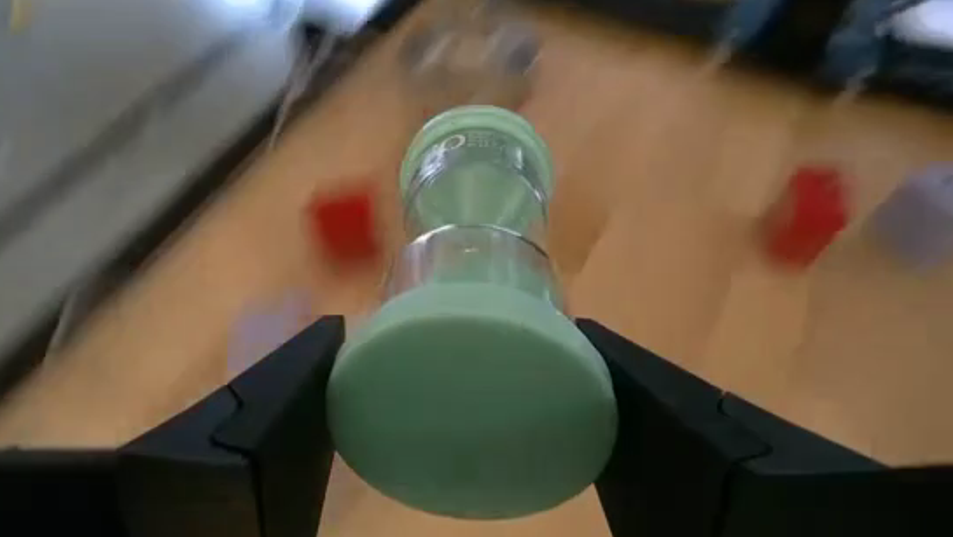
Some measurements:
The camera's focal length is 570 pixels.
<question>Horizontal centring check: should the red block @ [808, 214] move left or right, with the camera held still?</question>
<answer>Left</answer>
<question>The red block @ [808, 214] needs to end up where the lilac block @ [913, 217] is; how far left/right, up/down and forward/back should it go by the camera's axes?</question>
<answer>7.8 cm to the right; 0.2 cm down; 1.1 cm forward</answer>
